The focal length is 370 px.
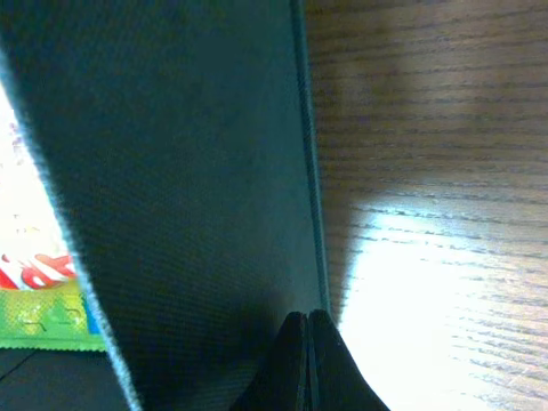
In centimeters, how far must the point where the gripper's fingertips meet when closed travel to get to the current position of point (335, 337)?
1.8

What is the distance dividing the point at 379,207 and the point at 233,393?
65 mm

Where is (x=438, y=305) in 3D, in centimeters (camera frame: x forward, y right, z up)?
(11.6, 5.4, -3.3)

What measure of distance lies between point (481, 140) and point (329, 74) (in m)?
0.04

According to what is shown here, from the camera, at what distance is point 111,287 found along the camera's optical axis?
0.167 ft

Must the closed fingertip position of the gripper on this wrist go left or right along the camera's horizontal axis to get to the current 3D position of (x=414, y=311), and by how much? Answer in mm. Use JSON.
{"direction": "right", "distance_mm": 40}

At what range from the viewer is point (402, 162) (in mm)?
103

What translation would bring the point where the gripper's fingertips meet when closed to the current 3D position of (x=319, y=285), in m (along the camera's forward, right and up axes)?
(0.030, 0.008, 0.007)

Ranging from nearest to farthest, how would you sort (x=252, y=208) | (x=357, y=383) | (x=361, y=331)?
(x=357, y=383) < (x=252, y=208) < (x=361, y=331)

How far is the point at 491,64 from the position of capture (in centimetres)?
8.5

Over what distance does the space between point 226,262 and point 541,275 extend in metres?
0.09

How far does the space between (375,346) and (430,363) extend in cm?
2.0

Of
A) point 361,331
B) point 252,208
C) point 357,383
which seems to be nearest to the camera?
point 357,383

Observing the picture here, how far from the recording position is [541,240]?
0.10m

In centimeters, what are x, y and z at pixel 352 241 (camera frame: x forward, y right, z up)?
(12.0, 2.6, -1.2)

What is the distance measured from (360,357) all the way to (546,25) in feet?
0.39

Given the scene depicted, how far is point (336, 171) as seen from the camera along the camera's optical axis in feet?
0.37

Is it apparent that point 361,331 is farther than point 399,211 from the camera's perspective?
Yes

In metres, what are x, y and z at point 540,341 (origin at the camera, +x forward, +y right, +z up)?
(0.107, 0.082, -0.042)

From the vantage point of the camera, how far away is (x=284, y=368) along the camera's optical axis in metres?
0.07

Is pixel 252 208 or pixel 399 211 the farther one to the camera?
pixel 399 211

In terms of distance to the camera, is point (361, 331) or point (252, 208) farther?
point (361, 331)

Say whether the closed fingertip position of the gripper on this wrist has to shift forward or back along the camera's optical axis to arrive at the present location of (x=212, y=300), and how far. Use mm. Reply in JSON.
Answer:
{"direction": "back", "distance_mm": 23}

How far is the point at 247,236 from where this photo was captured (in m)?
0.08

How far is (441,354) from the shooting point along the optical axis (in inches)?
4.87

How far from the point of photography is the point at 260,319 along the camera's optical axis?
0.09 meters
